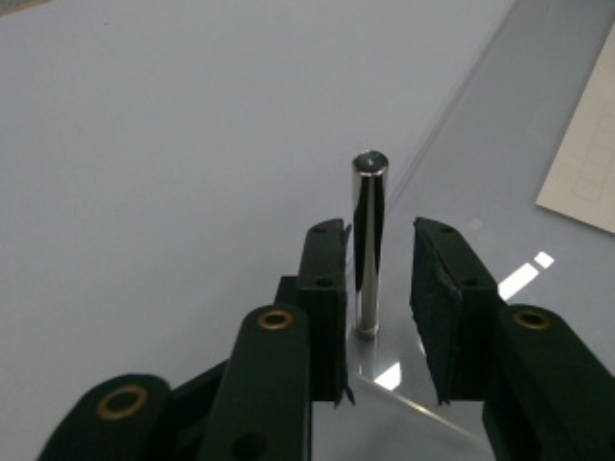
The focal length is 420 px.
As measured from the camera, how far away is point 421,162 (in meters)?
0.164

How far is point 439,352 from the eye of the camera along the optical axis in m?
0.080

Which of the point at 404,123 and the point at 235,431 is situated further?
the point at 404,123

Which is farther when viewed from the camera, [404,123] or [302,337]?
[404,123]

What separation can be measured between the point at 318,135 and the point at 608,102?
0.128 m

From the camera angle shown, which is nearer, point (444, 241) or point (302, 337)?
point (302, 337)

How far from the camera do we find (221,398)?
55 millimetres

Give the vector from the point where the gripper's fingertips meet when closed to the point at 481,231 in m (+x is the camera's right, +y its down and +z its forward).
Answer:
(0.043, -0.007, 0.029)

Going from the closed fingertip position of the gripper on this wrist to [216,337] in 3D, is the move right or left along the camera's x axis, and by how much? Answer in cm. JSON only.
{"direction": "left", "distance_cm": 4.6}

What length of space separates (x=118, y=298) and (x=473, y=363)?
11.6cm

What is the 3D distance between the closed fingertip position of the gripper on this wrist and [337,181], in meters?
0.058

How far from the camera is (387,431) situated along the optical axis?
0.357 feet

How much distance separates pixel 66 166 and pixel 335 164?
0.382 feet

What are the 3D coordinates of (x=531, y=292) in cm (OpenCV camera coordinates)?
(7.0, 2.0, 12.6)

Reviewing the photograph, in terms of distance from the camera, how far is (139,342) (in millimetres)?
133

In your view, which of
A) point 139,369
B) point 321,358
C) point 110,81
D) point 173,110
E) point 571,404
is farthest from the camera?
point 110,81

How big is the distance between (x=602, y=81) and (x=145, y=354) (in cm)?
21.9

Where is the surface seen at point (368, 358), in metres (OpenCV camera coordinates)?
(0.018, 0.037, 0.121)

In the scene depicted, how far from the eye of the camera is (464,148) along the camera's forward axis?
16.6 centimetres

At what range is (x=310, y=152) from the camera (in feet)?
0.573

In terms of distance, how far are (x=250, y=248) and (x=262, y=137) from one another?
59 mm

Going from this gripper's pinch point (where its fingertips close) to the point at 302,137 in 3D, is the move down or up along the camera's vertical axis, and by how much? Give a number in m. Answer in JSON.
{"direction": "up", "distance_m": 0.048}

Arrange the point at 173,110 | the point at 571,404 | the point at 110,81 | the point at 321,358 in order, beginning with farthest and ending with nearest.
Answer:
the point at 110,81 > the point at 173,110 > the point at 321,358 > the point at 571,404

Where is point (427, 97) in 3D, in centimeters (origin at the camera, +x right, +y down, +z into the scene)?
(5.5, -6.1, 18.8)

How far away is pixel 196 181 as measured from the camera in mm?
172

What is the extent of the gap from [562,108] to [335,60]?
10.9 centimetres

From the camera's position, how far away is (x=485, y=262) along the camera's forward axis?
0.441 feet
